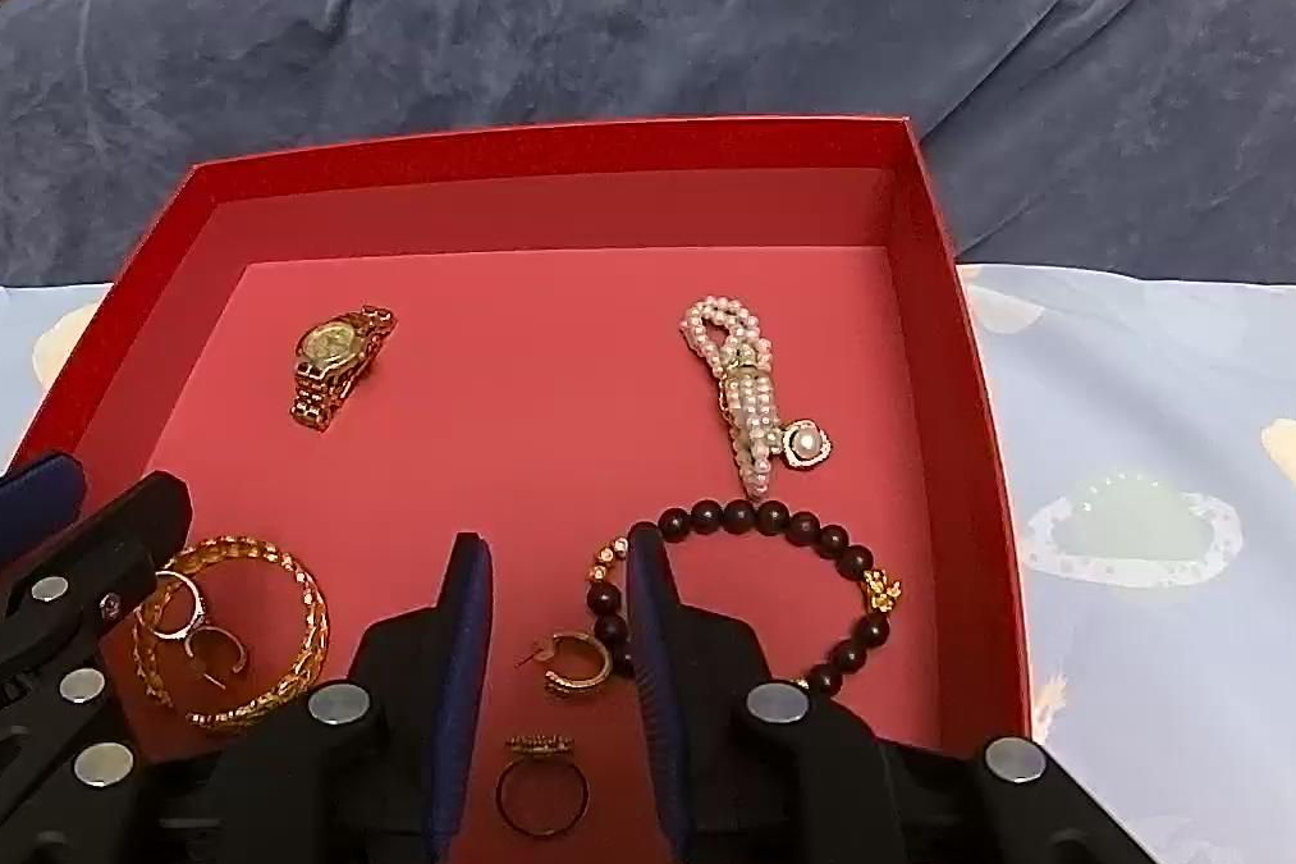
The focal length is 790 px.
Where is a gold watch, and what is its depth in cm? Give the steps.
Pixel: (340, 357)
Edge pixels: (291, 413), (370, 306)
Size in the image = √((370 − 291)² + (413 − 306)²) = 133 px
Actual size ≈ 4.2 cm
Depth = focal length × actual size / size in the image = 790 × 4.2 / 133 = 24.9 cm
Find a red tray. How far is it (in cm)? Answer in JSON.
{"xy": [928, 371], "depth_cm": 18.5}
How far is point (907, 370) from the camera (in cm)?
20.5
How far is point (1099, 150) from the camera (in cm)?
55.0
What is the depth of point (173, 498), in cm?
14.9
